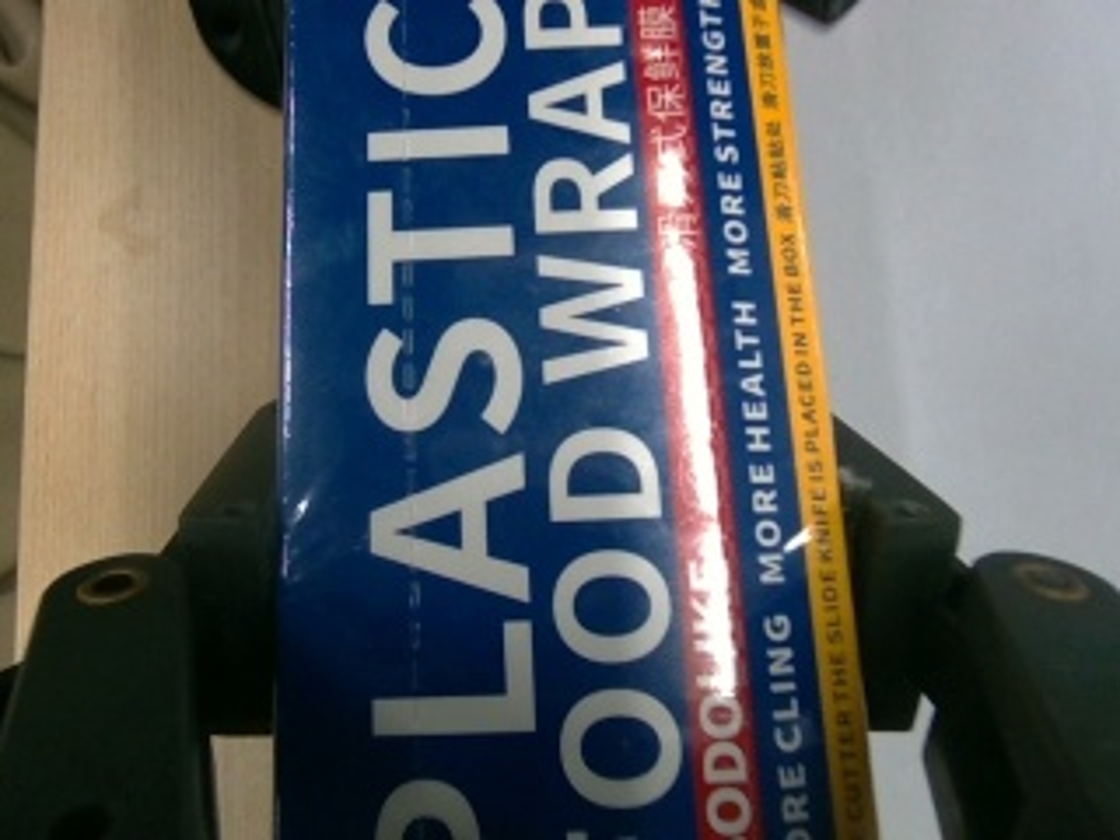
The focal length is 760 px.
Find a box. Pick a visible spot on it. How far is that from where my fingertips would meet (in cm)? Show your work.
Where the fingertips would meet: at (552, 463), depth ≈ 11.2 cm
Box: at (572, 666), depth ≈ 5.7 cm
Forward = object depth − fingertip depth = 5.7 − 11.2 = -5.5 cm
Right of the fingertips ≈ -0.3 cm
Down from the fingertips ≈ 1.2 cm
Distance = √(forward² + right² + down²) = √((-5.5)² + (-0.3)² + 1.2²) = 5.6 cm
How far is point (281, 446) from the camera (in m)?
0.060
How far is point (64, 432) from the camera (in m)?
0.187
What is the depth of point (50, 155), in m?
0.199
